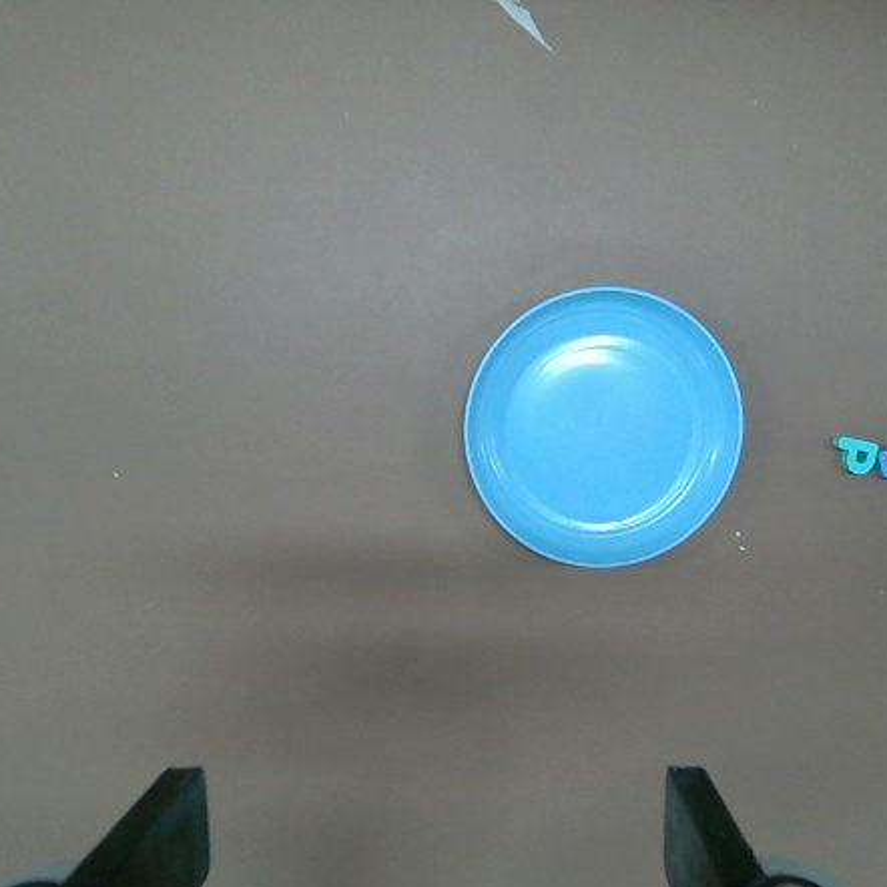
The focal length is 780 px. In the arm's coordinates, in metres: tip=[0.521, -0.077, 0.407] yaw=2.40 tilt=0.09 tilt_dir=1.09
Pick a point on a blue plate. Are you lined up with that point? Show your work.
Blue plate: at (605, 420)
Going straight down, the gripper lands at: (460, 474)
Error right in the picture ≈ 0.105 m
Error up in the picture ≈ 0.039 m
Picture right, in the arm's axes = (cos(yaw), sin(yaw)) = (cos(2.40), sin(2.40)) = (-0.737, 0.675)
Picture up, in the arm's axes = (-sin(yaw), cos(yaw)) = (-0.675, -0.737)
Move = error right × picture right + error up × picture up = 0.105 × (-0.737, 0.675) + 0.039 × (-0.675, -0.737) = (-0.104, 0.042) m
Target = tip + move = (0.521, -0.077) + (-0.104, 0.042) = (0.417, -0.035) m
Distance to move = √((-0.104)² + 0.042²) = 0.112 m
Lined up (within 0.02 m)? 0.112 ≥ 0.02, so no
